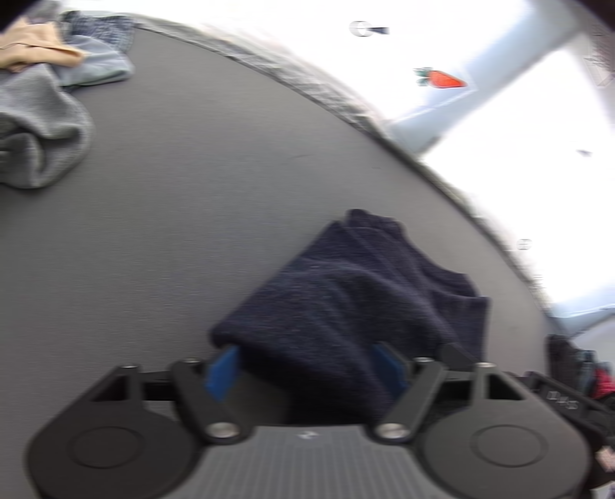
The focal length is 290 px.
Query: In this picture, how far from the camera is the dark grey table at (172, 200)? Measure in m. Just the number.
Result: 0.237
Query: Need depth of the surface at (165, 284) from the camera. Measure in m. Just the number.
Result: 0.210
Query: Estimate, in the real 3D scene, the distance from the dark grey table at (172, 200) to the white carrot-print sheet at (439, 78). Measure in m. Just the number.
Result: 0.405
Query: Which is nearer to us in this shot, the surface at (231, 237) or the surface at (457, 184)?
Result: surface at (231, 237)
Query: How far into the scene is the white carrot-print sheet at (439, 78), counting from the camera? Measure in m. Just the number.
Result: 0.318
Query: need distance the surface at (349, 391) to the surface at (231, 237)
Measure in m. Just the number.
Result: 0.169
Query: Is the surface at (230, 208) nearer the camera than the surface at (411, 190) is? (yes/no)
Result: yes
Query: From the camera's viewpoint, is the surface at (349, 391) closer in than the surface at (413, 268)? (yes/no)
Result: yes
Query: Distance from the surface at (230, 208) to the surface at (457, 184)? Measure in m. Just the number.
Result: 0.433
